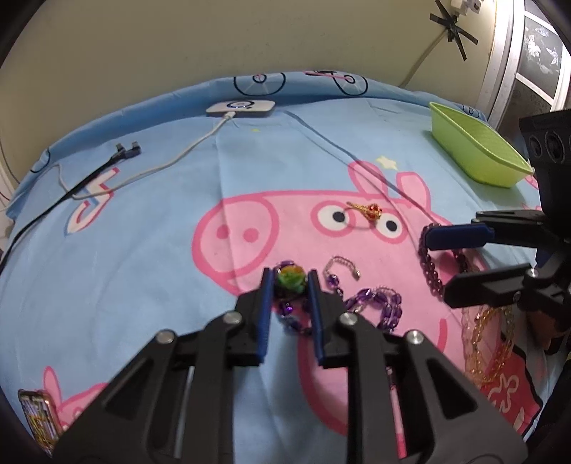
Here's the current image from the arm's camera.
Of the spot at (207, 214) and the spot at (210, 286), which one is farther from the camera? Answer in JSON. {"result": "spot at (207, 214)"}
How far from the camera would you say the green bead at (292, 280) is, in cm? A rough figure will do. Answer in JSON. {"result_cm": 12}
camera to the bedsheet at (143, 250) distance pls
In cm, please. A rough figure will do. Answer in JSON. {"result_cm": 13}
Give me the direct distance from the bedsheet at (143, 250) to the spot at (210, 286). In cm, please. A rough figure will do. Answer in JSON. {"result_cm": 6}
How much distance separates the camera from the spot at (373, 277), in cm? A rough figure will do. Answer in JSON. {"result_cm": 13}
